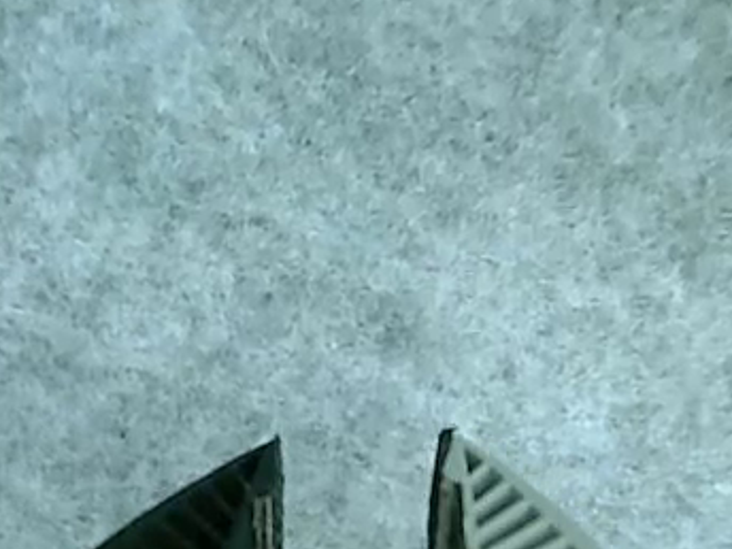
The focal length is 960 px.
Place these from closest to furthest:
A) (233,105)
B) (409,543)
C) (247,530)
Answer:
1. (247,530)
2. (233,105)
3. (409,543)

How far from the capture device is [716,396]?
155mm

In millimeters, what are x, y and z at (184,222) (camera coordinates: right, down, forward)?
(-27, -8, 141)

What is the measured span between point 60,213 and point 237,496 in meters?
0.051

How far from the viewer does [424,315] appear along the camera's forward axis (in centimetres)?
14.8

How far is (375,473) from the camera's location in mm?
157

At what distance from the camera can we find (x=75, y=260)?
142mm

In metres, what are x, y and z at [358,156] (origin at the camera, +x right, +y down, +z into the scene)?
(-0.001, -0.017, 0.139)

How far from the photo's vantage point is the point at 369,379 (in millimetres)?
151

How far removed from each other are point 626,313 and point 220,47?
7.2 cm

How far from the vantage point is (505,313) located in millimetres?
149

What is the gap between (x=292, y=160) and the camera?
0.456ft

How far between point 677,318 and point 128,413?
0.287ft

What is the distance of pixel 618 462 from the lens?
159mm

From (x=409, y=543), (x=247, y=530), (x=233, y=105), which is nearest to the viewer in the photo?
(x=247, y=530)

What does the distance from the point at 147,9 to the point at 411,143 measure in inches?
1.59

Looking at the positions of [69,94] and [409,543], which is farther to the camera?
[409,543]

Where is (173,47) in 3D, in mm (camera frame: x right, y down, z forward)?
(-26, -31, 133)

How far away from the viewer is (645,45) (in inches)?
5.37

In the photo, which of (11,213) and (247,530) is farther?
(11,213)

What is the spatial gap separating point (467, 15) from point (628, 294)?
0.049 m

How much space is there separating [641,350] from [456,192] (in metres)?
0.039

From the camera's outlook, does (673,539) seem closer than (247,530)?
No
